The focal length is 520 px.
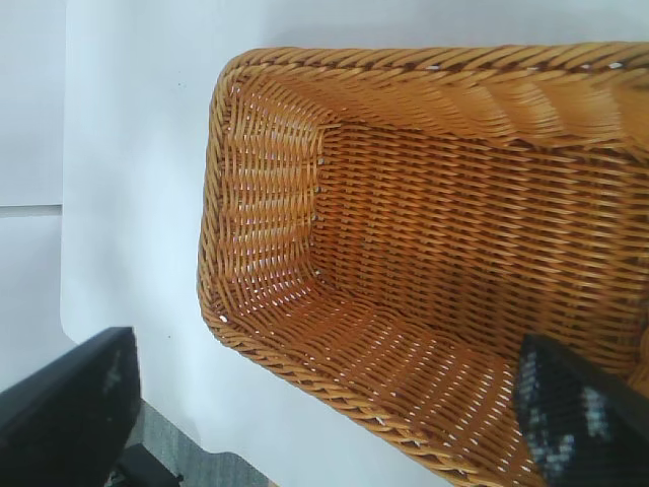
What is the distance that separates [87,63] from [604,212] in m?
0.561

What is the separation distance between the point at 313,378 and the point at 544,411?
196mm

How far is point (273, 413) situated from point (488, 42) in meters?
0.318

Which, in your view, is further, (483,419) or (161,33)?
(161,33)

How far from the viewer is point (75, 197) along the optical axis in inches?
24.97

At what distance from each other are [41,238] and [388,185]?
0.521 metres

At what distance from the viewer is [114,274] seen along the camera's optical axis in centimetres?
58.4

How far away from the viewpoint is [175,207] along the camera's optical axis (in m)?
0.502

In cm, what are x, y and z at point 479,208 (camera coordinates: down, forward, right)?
(-1.4, 30.5, 8.9)

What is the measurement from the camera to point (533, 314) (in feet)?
0.943

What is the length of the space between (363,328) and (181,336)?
242 millimetres

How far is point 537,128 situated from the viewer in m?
0.264

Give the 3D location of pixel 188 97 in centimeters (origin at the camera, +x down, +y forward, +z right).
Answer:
(-12.4, 48.3, -12.9)

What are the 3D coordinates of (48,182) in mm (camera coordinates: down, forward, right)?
(-63, 658, -350)

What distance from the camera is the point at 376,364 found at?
1.001ft

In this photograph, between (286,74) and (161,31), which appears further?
(161,31)

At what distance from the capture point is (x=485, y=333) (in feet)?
1.011

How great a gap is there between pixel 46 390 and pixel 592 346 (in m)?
0.260

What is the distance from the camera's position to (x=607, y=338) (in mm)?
265

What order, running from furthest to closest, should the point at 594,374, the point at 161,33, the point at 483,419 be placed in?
the point at 161,33 > the point at 483,419 > the point at 594,374

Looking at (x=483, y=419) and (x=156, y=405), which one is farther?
(x=156, y=405)

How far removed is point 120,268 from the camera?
57.6 centimetres

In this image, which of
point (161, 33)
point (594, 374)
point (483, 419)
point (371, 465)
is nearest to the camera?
point (594, 374)
